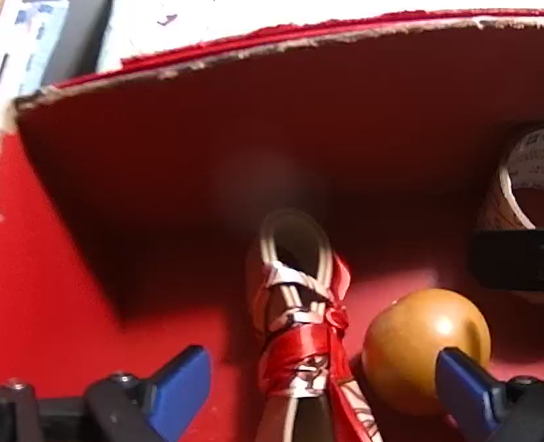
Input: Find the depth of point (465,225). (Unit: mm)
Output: The camera is 259 mm from point (465,225).
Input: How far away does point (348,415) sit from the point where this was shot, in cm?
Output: About 16.7 cm.
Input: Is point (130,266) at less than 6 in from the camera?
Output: No.
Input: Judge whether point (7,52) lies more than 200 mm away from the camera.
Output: Yes.
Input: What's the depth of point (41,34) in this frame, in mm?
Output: Roughly 440 mm.
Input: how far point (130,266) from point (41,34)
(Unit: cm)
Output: Roughly 31.6 cm.
